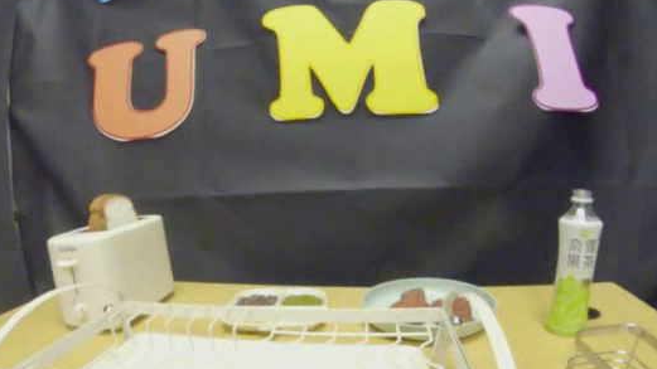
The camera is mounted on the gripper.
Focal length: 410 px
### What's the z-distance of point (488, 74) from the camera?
78.1 centimetres

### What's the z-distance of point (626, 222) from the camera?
73.3 centimetres

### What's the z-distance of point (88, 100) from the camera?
85.7 centimetres

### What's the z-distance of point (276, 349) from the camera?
42.9 centimetres

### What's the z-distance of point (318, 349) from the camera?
43.3 centimetres

